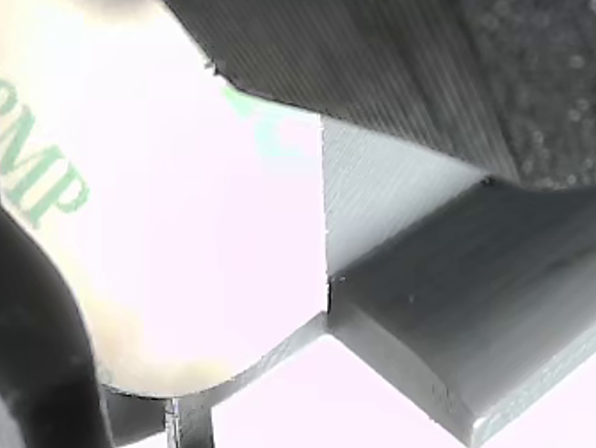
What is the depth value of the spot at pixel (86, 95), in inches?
Around 3.4 in.

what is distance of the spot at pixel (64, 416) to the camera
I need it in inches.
Around 2.8 in.

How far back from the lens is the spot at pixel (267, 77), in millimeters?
Around 73 mm.

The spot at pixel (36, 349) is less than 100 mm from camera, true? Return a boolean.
True

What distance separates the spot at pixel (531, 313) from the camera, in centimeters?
Around 12.4 cm.

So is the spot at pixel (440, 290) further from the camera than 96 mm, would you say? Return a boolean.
True

